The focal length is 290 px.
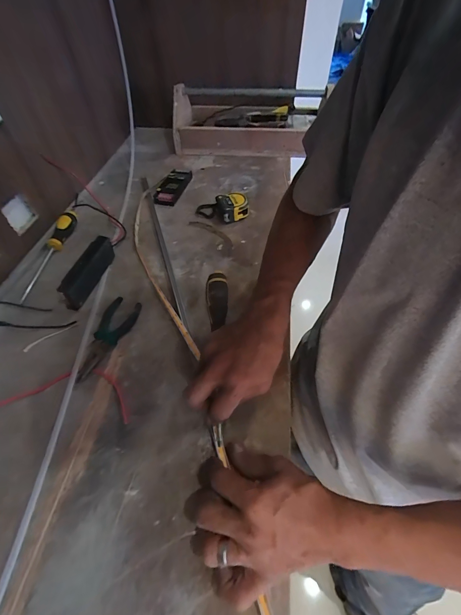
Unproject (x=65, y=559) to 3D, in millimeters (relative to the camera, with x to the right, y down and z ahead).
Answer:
(-169, 258, 294)

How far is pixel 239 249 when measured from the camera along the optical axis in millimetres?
588

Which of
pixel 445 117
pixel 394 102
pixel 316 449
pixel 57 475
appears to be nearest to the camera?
pixel 445 117

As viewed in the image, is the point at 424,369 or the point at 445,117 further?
the point at 424,369

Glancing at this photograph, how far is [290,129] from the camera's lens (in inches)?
31.78

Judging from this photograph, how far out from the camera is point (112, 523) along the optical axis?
31.1 cm

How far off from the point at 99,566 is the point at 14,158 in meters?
0.68

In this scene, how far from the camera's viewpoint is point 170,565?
29.1cm

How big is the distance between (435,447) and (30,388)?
0.50 metres

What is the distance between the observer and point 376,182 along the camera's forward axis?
9.20 inches

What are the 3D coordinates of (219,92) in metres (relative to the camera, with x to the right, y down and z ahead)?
(-0.032, -0.625, 0.834)

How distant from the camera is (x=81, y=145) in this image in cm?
100.8

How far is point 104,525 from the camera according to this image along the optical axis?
0.31 metres

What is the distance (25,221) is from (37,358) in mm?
346

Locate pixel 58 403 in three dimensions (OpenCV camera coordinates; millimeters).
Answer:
(-239, 134, 400)

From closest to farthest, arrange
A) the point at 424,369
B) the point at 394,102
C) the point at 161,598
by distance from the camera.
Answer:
the point at 394,102, the point at 424,369, the point at 161,598

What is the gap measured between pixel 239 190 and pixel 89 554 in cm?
73.6

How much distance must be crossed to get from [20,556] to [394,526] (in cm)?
36.8

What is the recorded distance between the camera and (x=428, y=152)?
18.4 cm

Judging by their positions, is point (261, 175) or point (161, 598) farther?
point (261, 175)

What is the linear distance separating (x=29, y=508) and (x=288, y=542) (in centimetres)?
28.8

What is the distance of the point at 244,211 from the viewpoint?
64.0 cm

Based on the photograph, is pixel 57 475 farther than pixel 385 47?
Yes
